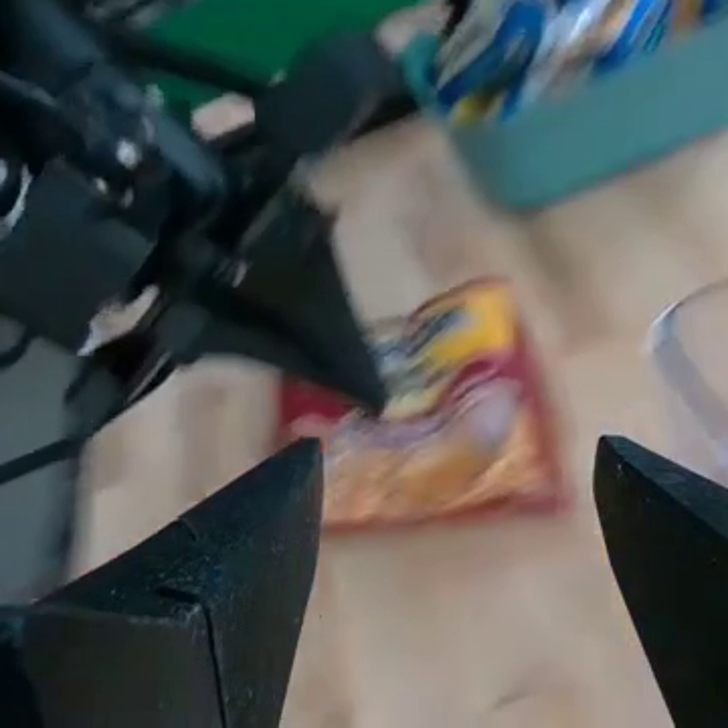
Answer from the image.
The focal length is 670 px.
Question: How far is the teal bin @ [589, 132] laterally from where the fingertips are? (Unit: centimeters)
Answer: Close to 9 cm right.

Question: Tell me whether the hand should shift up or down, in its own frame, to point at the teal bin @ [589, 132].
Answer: The gripper should go up.

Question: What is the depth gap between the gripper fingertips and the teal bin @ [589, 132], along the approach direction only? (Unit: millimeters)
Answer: The teal bin @ [589, 132]: 294 mm.

